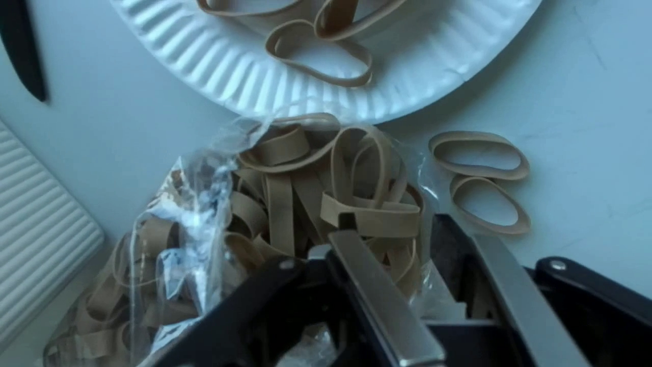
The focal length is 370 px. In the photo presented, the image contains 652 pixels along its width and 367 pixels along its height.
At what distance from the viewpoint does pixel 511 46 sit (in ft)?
0.63

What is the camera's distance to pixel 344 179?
183mm

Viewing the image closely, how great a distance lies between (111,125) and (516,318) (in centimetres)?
24.4

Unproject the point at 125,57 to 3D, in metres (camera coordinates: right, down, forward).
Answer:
(-0.116, -0.074, 0.216)

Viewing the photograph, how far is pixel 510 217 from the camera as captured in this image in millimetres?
235

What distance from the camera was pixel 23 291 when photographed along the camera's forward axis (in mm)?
221

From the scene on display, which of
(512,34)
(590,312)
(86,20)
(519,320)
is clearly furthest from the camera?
(86,20)

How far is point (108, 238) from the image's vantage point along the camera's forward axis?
0.922 feet

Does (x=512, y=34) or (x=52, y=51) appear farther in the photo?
(x=52, y=51)

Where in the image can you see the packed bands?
(279, 219)

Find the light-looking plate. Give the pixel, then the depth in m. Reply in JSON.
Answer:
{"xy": [198, 66], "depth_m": 0.198}

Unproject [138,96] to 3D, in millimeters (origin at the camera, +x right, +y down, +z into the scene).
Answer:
(-114, -54, 226)

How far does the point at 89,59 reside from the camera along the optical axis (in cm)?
21.9

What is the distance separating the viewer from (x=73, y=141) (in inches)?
9.67

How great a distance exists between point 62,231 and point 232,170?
0.15m

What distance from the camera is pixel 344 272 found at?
4.35 inches

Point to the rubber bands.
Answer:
[338,82]

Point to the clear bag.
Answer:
(201, 229)

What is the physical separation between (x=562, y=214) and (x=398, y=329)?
199mm

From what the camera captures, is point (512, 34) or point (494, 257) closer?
point (494, 257)
